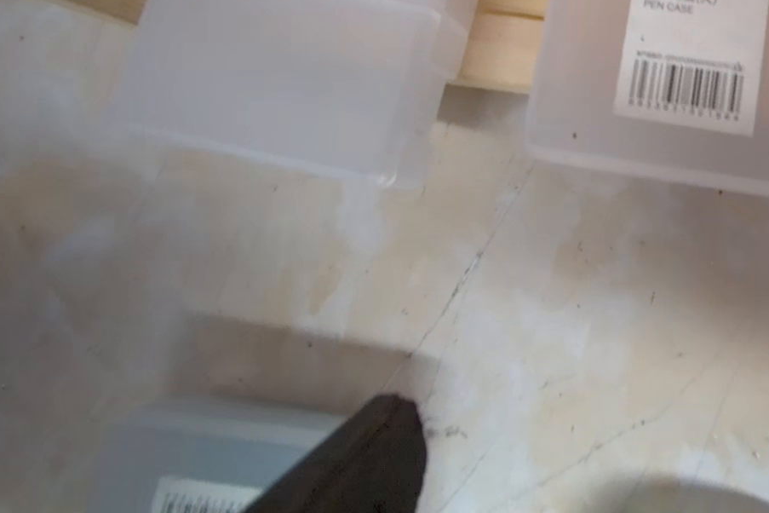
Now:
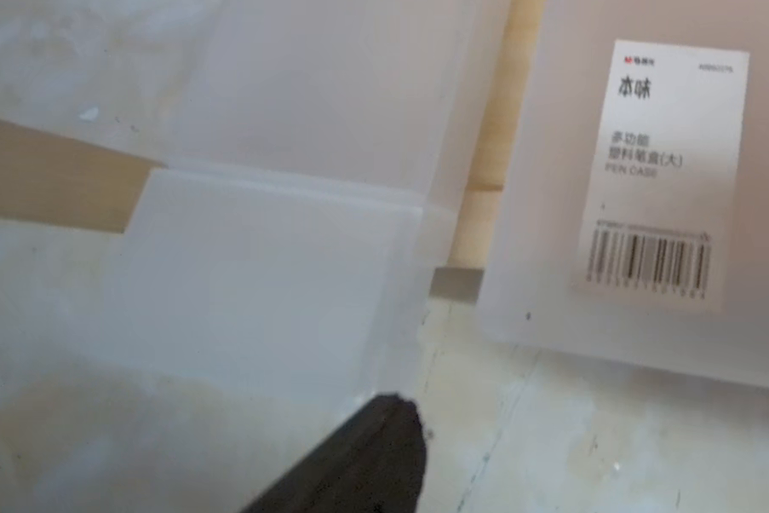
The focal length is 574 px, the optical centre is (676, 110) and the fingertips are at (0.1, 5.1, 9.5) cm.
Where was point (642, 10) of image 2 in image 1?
out of view
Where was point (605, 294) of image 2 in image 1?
[645, 115]
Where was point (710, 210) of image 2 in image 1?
[743, 45]
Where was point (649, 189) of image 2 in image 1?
[686, 24]
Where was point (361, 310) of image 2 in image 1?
[380, 100]
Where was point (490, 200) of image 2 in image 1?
[504, 24]
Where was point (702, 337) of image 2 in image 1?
[732, 155]
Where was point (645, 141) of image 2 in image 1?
out of view
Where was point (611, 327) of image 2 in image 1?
[648, 145]
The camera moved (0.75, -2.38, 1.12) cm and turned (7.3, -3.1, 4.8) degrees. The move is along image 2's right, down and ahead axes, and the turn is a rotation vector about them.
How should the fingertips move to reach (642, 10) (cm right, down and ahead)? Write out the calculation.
Match in image 1: out of view, so can't triangulate
Depth by eye ~ 15.1 cm
Right of the camera ~ -0.9 cm
Down from the camera ~ -2.4 cm
Offset = (right, down, depth) - fingertips = (-0.9, -2.4, 15.1) - (0.1, 5.1, 9.5) = (-1.0, -7.5, 5.6) cm
Would the fingertips close on that exact spot? no
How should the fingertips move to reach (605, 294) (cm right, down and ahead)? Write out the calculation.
Match in image 1: (645, 115)
Lens distortion: small, but non-square pixels can throw off triangulation
Depth by eye ~ 12.8 cm
Right of the camera ~ -1.6 cm
Down from the camera ~ 3.8 cm
Offset = (right, down, depth) - fingertips = (-1.6, 3.8, 12.8) - (0.1, 5.1, 9.5) = (-1.7, -1.3, 3.3) cm
Would the fingertips close on that exact spot? no
